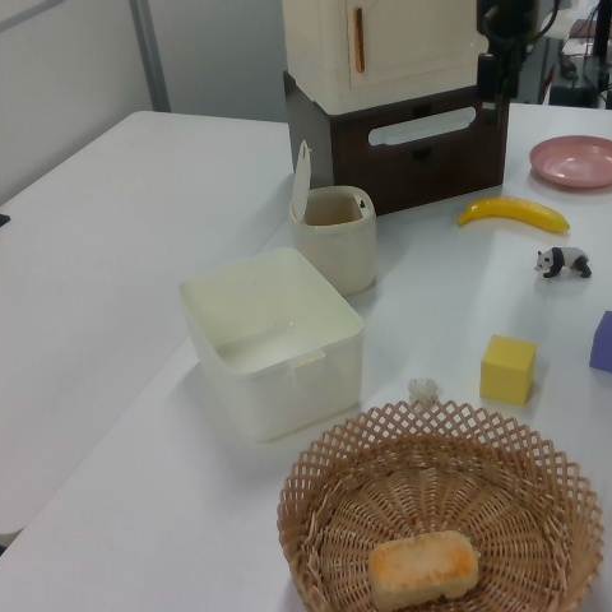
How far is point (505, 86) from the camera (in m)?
1.14
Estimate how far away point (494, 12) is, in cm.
100.0
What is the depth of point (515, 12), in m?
0.99
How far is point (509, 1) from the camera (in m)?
0.99
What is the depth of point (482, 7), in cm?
100.7
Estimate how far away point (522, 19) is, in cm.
100.3
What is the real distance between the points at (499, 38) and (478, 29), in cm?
3.4
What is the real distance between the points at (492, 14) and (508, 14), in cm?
2.0
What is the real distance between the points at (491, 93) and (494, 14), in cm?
9.8
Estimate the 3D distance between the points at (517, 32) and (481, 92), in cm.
8.6
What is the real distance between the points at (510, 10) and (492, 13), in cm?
2.3
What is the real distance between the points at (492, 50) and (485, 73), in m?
0.04
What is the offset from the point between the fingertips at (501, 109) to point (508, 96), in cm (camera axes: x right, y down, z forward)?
1.5, -2.6, 2.8
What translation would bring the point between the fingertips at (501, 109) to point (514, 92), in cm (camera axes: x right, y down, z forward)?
2.3, -2.9, 2.0
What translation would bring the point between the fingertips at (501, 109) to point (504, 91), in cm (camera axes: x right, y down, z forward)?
0.9, -3.3, 2.6
